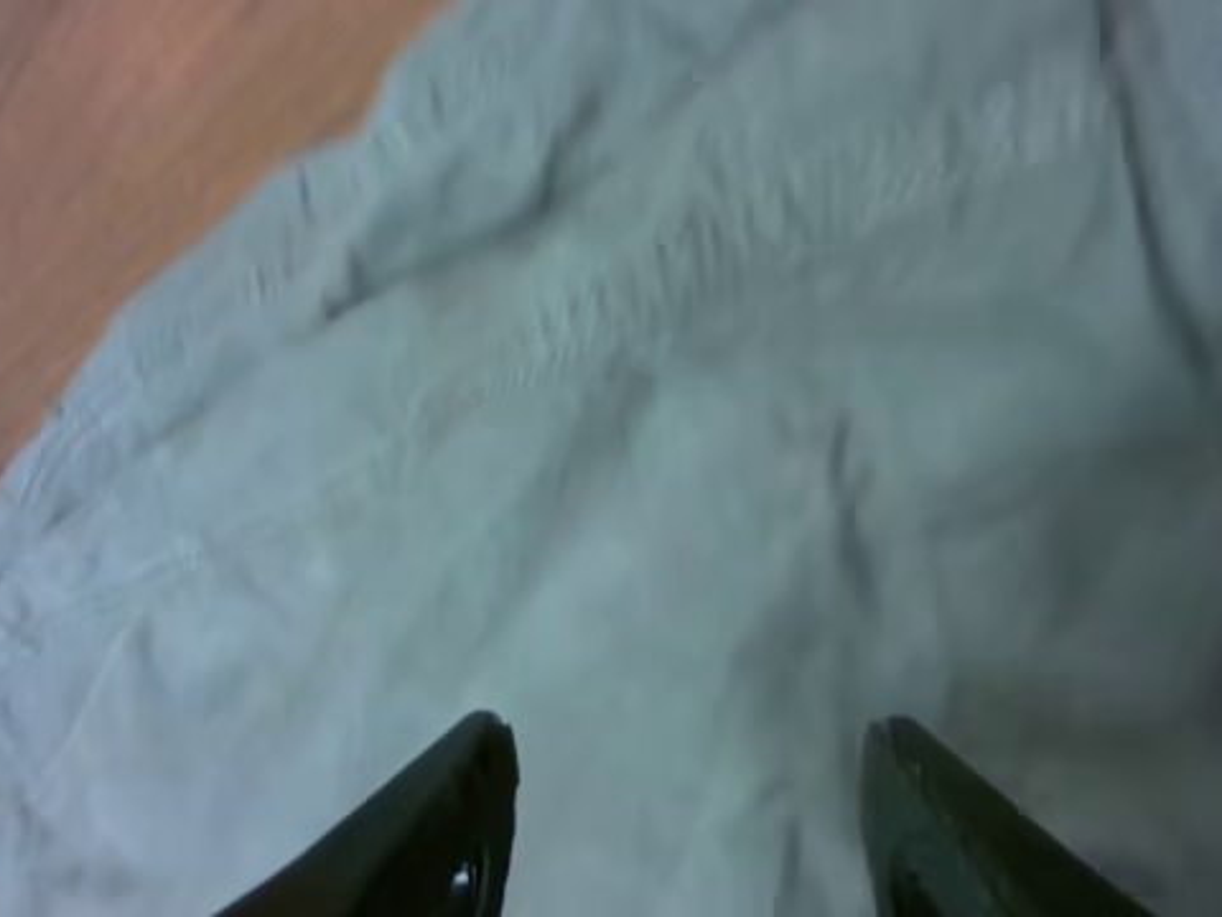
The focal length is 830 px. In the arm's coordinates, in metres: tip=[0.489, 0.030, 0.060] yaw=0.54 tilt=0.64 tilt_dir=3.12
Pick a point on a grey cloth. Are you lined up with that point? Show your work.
Grey cloth: at (813, 373)
Going straight down, the gripper lands at: (882, 615)
Error right in the image ≈ -0.015 m
Error up in the image ≈ 0.044 m
Image right, in the arm's axes = (cos(yaw), sin(yaw)) = (cos(0.54), sin(0.54)) = (0.858, 0.514)
Image up, in the arm's axes = (-sin(yaw), cos(yaw)) = (-0.514, 0.858)
Move = error right × image right + error up × image up = -0.015 × (0.858, 0.514) + 0.044 × (-0.514, 0.858) = (-0.035, 0.030) m
Goal = tip + move = (0.489, 0.030) + (-0.035, 0.030) = (0.454, 0.060) m
Length of the move = √((-0.035)² + 0.030²) = 0.046 m
Lined up (within 0.02 m)? 0.046 ≥ 0.02, so no
